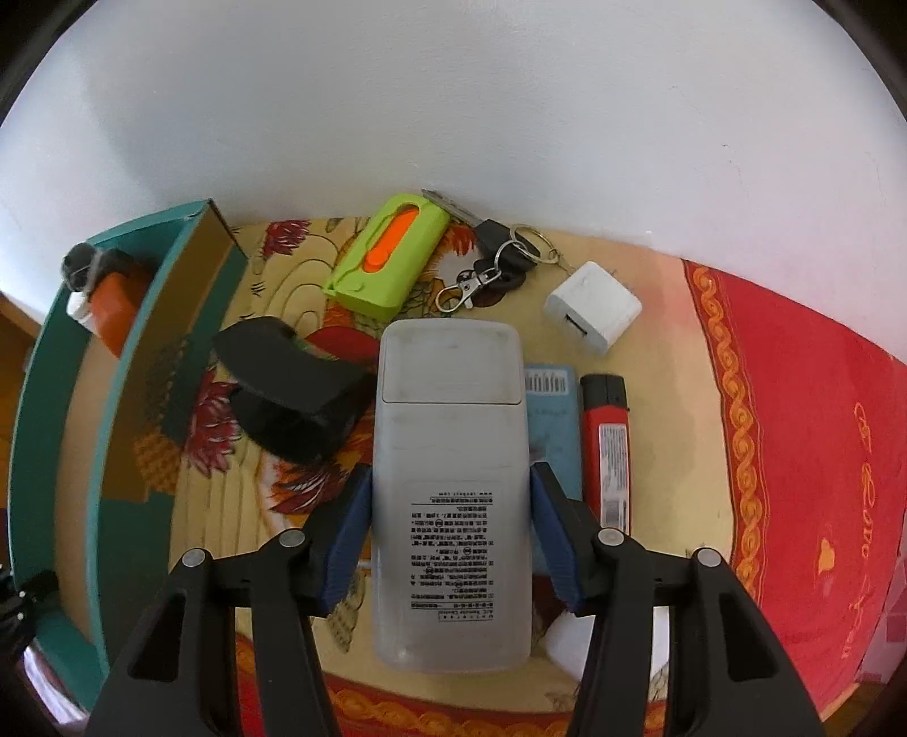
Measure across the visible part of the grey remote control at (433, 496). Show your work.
True span ≈ 4.8 cm
Opposite edges: (373, 496), (529, 496)
Span in pixels = 529 − 373 = 156 px
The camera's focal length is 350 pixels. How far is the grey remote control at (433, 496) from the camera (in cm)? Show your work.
Distance = focal length × true span ÷ span in pixels = 350 × 4.8 ÷ 156 = 10.8 cm
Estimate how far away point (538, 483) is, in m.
0.100
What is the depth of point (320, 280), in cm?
18.0
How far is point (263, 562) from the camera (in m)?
0.063
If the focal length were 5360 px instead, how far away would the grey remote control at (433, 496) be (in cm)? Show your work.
Distance = focal length × true span ÷ span in pixels = 5360 × 4.8 ÷ 156 = 164.9 cm
